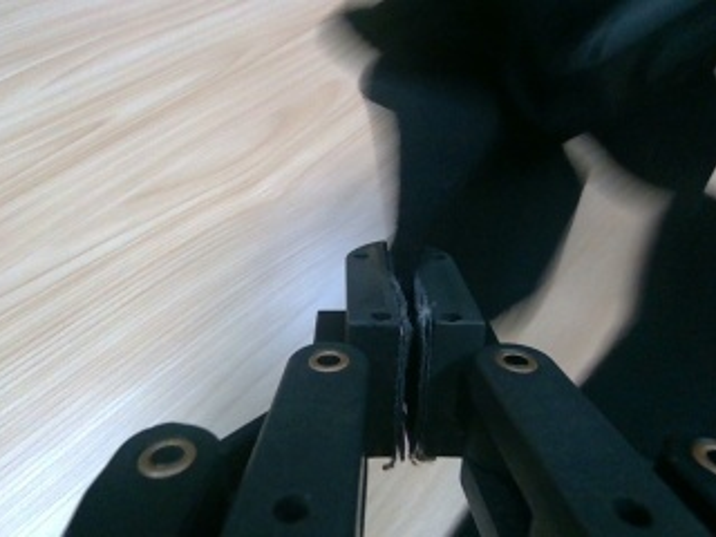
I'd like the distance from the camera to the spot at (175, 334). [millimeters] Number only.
185
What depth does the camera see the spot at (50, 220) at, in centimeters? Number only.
21.3
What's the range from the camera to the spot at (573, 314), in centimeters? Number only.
20.8
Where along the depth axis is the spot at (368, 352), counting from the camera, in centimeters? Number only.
8.2
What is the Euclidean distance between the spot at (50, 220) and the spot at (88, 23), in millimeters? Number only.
174
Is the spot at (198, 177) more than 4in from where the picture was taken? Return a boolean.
True
